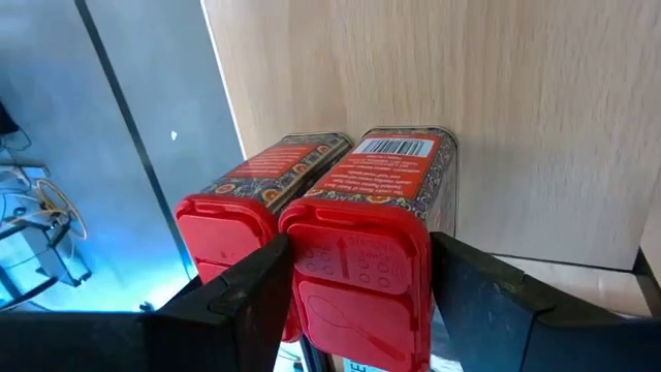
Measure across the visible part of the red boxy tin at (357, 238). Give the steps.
True size ≈ 4.4 cm
Edges: (279, 223), (430, 252)
Size in pixels = √((430 − 279)² + (252 − 223)²) = 154 px
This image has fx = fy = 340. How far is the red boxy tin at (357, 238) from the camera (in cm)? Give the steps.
Depth = focal length × true size ÷ size in pixels = 340 × 4.4 ÷ 154 = 9.7 cm
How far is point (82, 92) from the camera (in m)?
1.662
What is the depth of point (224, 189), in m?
0.125
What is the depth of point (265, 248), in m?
0.088
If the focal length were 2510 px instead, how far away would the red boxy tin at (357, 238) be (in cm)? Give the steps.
Depth = focal length × true size ÷ size in pixels = 2510 × 4.4 ÷ 154 = 71.7 cm
